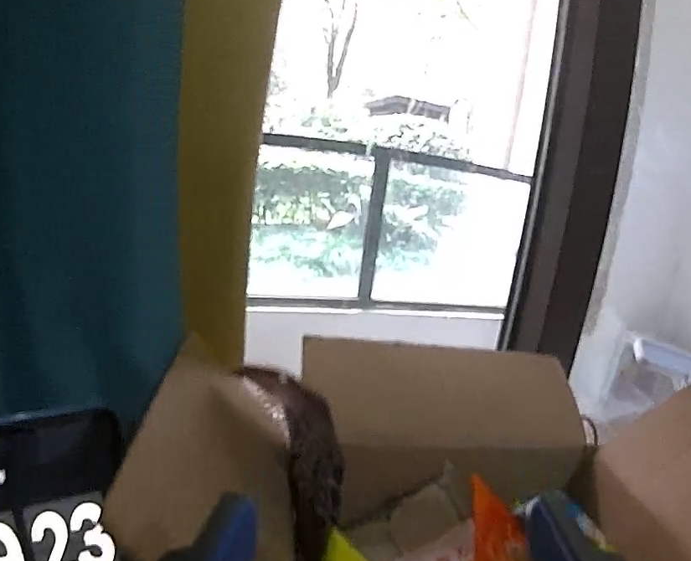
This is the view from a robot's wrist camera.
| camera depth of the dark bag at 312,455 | 0.302 m |
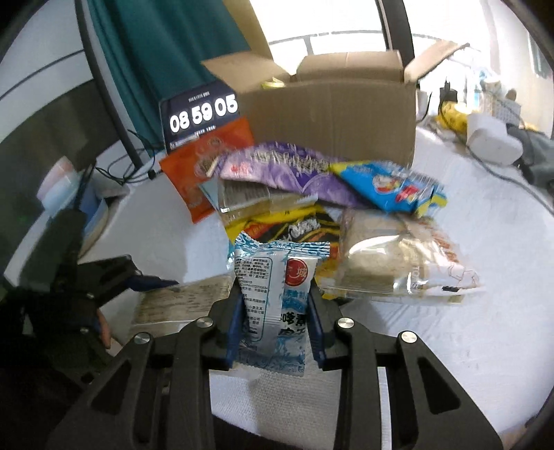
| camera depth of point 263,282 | 0.096 m |
